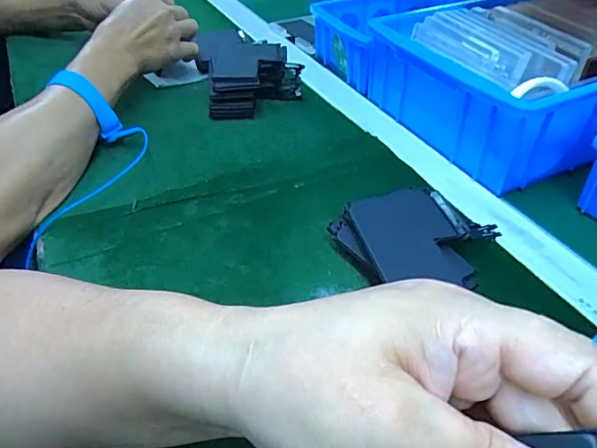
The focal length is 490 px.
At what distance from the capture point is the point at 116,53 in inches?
18.97

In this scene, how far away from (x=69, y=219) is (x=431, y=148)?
1.032ft

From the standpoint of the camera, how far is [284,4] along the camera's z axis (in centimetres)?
99.5

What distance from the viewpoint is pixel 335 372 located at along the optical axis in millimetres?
128

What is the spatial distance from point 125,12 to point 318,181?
0.286 metres

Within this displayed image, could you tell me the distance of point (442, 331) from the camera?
133mm

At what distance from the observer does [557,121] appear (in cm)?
36.9

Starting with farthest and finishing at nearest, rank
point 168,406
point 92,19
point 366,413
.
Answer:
point 92,19 → point 168,406 → point 366,413

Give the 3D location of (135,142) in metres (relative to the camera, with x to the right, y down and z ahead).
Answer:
(-0.152, -0.076, 0.451)

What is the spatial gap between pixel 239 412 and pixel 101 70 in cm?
43.8

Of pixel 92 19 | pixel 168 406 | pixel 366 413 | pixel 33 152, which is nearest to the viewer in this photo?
pixel 366 413

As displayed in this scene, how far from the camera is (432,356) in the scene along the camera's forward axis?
13.2cm

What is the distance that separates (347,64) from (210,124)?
0.577 ft

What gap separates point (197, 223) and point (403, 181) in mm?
166

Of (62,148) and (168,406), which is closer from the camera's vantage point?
(168,406)

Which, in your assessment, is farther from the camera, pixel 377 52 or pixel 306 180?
pixel 377 52

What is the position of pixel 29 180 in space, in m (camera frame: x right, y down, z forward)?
(-0.199, -0.032, 0.355)

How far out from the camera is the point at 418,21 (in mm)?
495

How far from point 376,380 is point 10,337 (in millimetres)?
159

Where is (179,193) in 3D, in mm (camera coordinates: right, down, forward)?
(-97, -25, 394)

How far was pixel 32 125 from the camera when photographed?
36.6 centimetres

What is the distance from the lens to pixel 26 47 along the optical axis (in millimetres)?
668

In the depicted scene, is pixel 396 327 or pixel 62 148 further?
pixel 62 148
